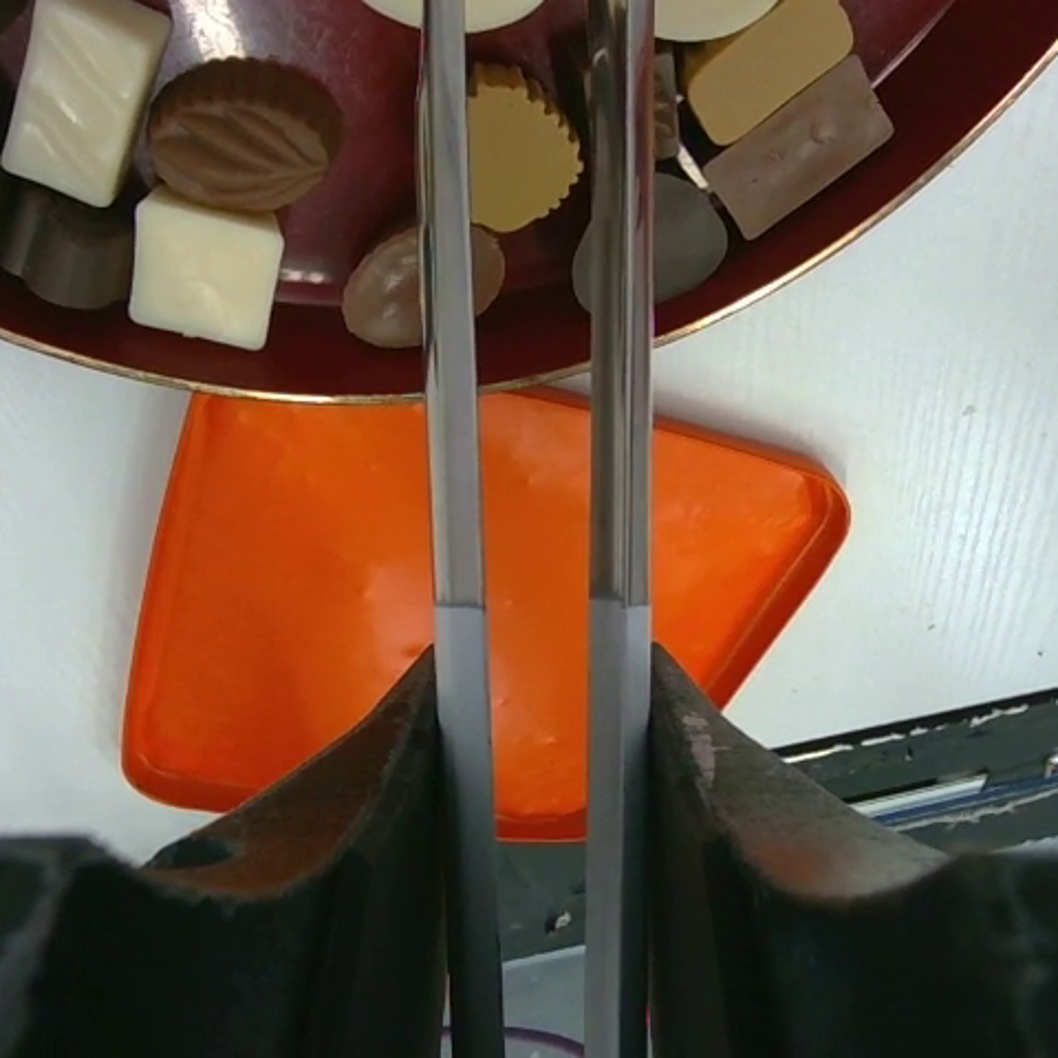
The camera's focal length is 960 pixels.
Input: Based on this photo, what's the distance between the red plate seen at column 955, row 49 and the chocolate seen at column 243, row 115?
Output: Looks like 140 millimetres.
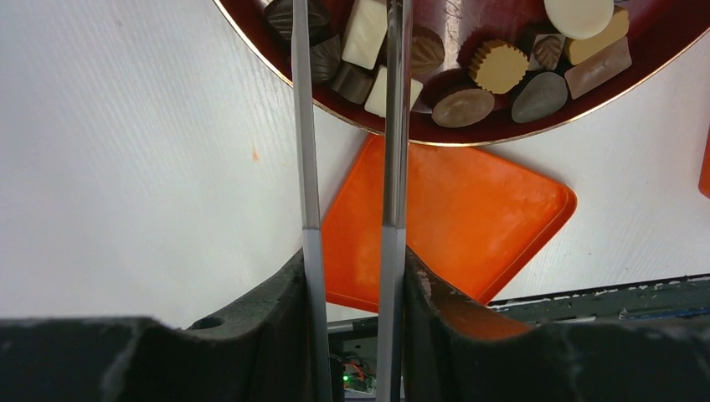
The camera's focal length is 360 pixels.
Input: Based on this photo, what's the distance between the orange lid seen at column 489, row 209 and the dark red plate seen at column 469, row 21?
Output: Looks like 147 millimetres.
